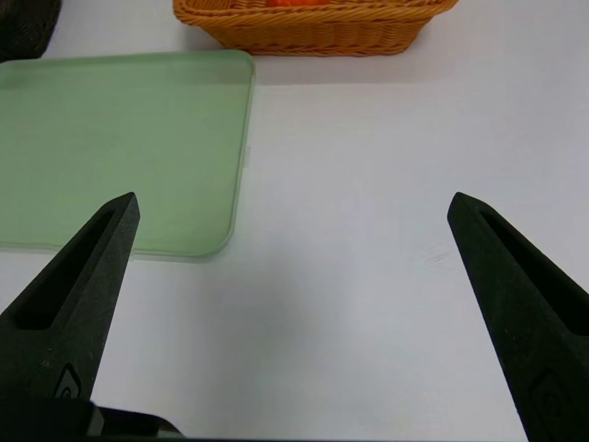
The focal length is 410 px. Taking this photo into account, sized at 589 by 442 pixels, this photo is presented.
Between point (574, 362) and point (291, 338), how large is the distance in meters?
0.31

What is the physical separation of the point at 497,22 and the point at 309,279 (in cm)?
36.8

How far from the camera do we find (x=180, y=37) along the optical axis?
520mm

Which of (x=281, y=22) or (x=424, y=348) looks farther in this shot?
(x=281, y=22)

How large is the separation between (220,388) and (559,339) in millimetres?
322

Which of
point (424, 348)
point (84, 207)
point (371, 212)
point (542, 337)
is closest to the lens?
point (542, 337)

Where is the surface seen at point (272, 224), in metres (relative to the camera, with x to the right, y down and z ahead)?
(-0.023, 0.003, 0.407)

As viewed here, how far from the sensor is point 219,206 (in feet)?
1.37

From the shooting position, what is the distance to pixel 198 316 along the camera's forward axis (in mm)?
377

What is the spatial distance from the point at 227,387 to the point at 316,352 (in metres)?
0.08

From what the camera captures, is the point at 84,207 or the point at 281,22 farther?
the point at 84,207

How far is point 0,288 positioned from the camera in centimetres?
40.4

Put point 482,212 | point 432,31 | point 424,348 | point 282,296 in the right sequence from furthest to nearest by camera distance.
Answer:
point 432,31
point 282,296
point 424,348
point 482,212

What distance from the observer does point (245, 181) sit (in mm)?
429

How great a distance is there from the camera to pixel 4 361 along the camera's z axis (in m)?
0.06

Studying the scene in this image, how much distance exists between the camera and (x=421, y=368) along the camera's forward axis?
0.35m

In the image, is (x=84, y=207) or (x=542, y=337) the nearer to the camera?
(x=542, y=337)

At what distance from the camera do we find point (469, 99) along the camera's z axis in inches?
17.53

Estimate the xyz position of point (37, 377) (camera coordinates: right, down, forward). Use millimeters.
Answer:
(-41, 25, 61)

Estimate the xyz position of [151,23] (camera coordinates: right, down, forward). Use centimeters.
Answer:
(-19.5, -26.9, 53.8)

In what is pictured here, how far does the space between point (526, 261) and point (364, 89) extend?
39.7 cm

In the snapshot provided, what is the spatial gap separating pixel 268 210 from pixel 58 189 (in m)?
0.25

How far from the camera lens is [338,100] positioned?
45.9 centimetres
